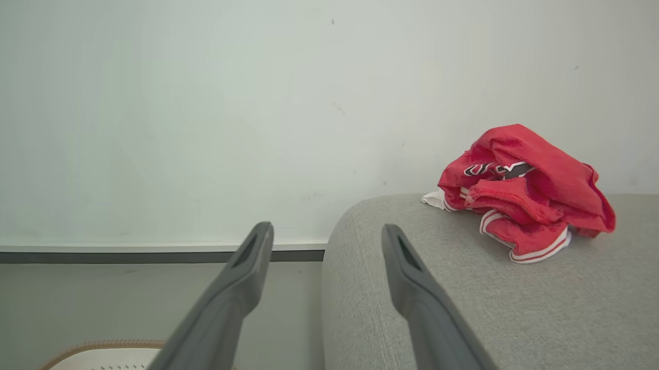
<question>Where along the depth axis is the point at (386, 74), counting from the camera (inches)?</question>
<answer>That's 23.9 in.</answer>
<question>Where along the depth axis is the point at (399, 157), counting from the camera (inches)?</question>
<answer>That's 27.1 in.</answer>
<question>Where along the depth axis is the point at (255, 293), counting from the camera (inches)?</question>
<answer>That's 3.3 in.</answer>
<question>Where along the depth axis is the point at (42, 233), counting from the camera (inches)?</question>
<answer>That's 27.8 in.</answer>
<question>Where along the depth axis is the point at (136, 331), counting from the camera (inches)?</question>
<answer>That's 22.5 in.</answer>
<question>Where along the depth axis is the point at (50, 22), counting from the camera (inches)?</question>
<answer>That's 20.5 in.</answer>
